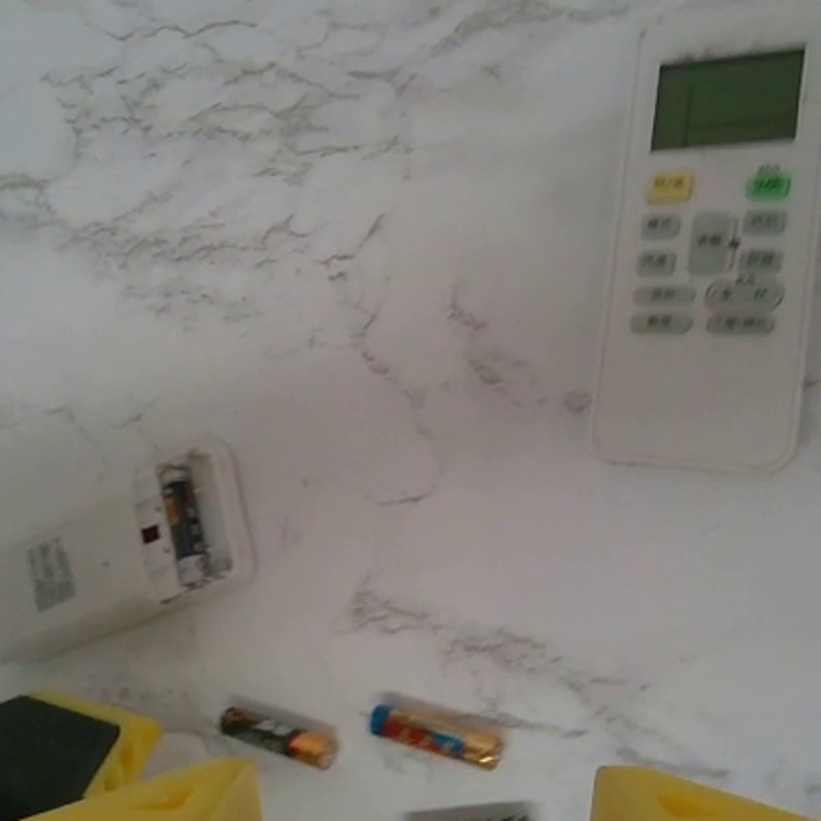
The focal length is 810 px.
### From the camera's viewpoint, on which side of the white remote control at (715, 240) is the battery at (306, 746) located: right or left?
Left.

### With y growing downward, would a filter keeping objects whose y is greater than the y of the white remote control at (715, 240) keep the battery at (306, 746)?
Yes.

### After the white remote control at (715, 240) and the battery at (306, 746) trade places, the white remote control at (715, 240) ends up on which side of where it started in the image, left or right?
Left.

